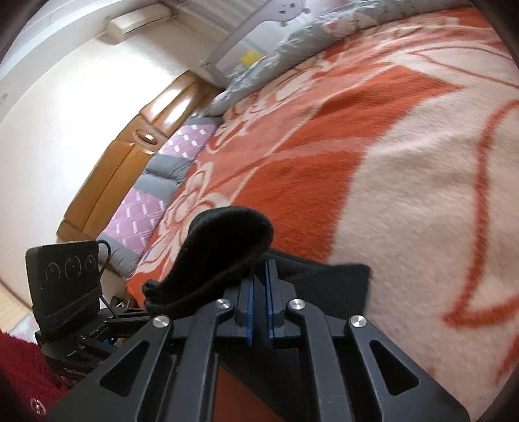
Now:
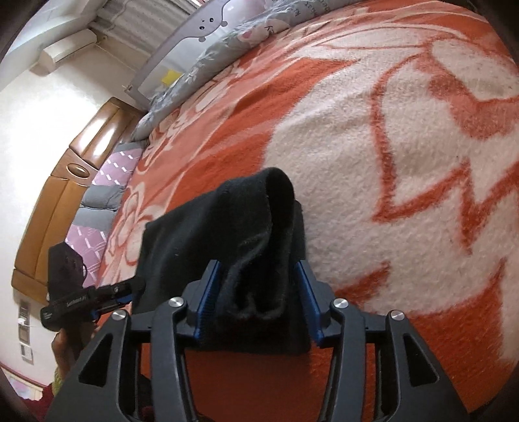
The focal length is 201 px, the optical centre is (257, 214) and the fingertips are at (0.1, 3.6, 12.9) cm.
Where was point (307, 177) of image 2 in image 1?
[394, 235]
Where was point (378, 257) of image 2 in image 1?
[427, 361]
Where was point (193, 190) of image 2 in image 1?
[264, 194]
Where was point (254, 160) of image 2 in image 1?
[338, 186]
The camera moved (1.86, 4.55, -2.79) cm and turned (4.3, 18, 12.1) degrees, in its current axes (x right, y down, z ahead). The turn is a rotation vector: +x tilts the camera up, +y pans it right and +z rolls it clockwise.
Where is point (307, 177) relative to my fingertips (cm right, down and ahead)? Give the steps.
In image 1: (394, 235)
Lens distortion: large, but it mostly cancels out here
Corrected for the turn = (394, 235) rotated by (-4.3, -18, -12.1) degrees = (319, 227)
Disparity in y = 227 - 177 = 50 px
Pixels from centre = 227 - 214 = 13 px
Depth = (focal length × move down - pixels from centre × move ahead) / disparity = (201 × 4.55 - 13 × (-2.79)) / 50 = (914.55 - (-36.27)) / 50 = 950.82 / 50 = 19.0 cm
Right of the camera ≈ 4.9 cm
Down from the camera ≈ -3.6 cm
From the fingertips = (right, down, depth) - fingertips = (4.9, -3.6, 19.0) - (0.1, 3.6, 12.9) = (4.8, -7.2, 6.1) cm
If I closed now, would that point be between the fingertips? no
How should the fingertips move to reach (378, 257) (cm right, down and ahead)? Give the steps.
In image 1: (427, 361)
Lens distortion: too large to triangulate
Estimated depth ≈ 11.5 cm
Right of the camera ≈ 8.2 cm
Down from the camera ≈ 2.9 cm
From the fingertips = (right, down, depth) - fingertips = (8.2, 2.9, 11.5) - (0.1, 3.6, 12.9) = (8.1, -0.7, -1.4) cm
If I closed now, would that point be between the fingertips? no
